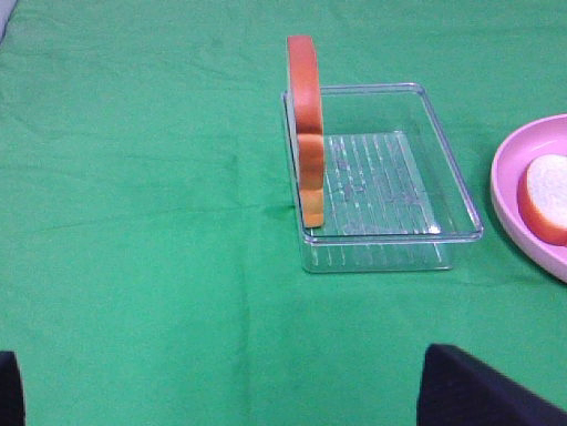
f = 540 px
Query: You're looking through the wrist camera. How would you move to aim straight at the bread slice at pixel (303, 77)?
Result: Right: 6.6 centimeters; up: 4.3 centimeters
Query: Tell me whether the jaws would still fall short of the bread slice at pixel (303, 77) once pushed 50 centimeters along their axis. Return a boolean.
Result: False
